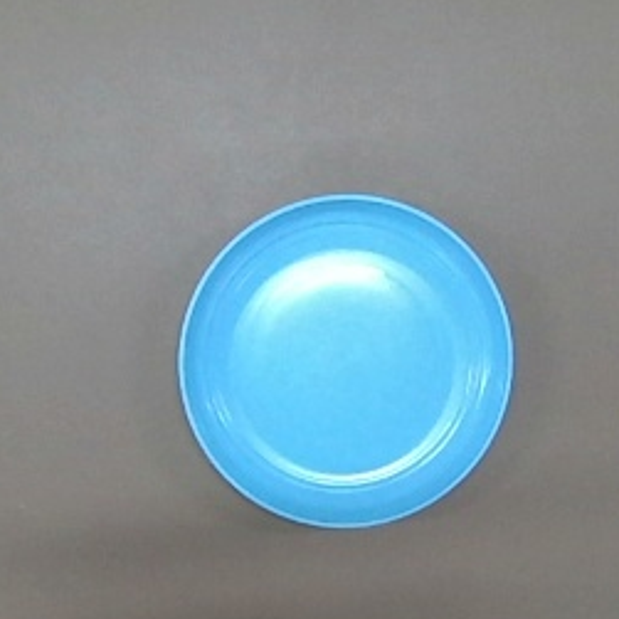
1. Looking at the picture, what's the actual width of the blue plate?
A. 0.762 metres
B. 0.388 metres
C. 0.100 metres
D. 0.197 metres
D.
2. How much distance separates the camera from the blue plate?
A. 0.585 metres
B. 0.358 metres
A.
